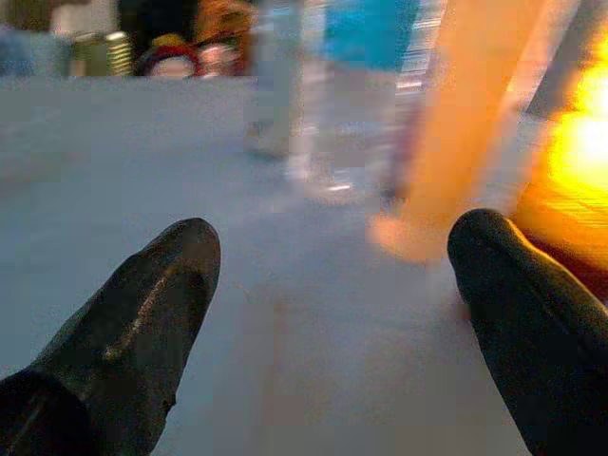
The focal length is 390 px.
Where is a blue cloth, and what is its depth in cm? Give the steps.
Position in the image: (368, 32)
Edge pixels: (326, 26), (410, 36)
Apparent span = √((410 - 326)² + (36 - 26)²) = 85 px
Real span ≈ 4.4 cm
Distance from the camera = focal length · real span / apparent span = 390 · 4.4 / 85 = 20.2 cm
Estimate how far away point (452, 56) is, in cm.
15.9
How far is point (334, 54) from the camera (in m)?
0.21
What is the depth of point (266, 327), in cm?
16.9
